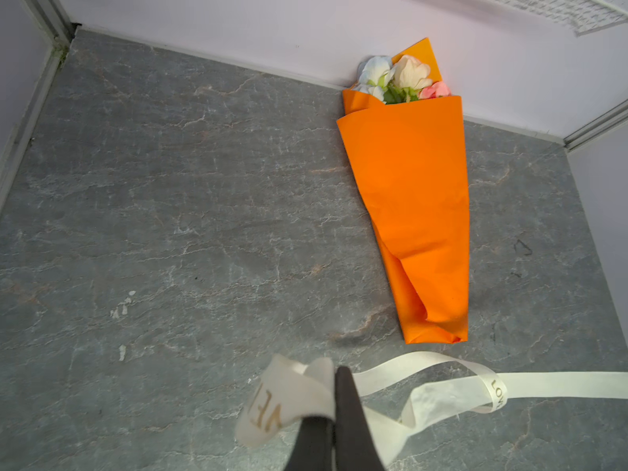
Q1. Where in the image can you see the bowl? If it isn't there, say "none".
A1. none

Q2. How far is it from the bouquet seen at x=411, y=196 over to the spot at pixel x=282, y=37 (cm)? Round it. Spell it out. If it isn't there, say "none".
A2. thirty-seven centimetres

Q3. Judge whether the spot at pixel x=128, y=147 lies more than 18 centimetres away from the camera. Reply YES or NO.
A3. YES

